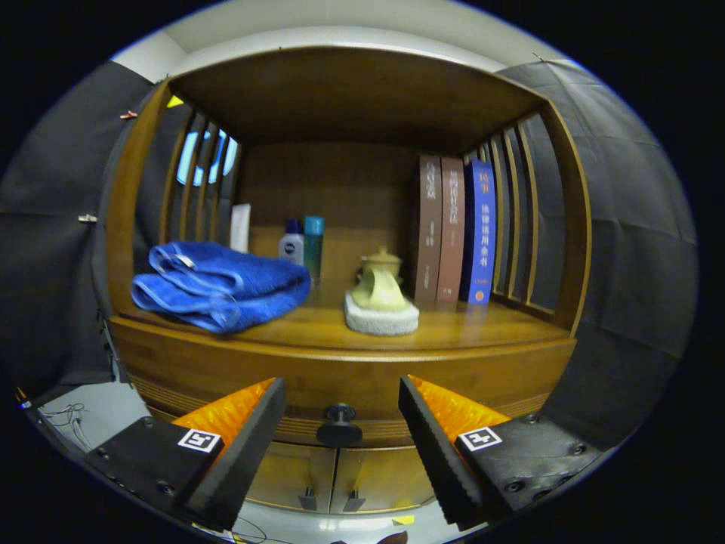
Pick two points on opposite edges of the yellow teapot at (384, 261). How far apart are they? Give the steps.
True size ≈ 7.2 cm
Edges: (363, 256), (400, 266)
Size in the image = √((400 - 363)² + (266 - 256)²) = 38 px
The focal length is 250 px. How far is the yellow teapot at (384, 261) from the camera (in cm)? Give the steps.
Depth = focal length · true size / size in the image = 250 · 7.2 / 38 = 47.4 cm
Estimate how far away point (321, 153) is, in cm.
49.5
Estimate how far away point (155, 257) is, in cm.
24.7
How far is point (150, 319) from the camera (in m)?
0.200
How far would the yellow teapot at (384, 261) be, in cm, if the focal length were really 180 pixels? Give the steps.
Depth = focal length · true size / size in the image = 180 · 7.2 / 38 = 34.1 cm
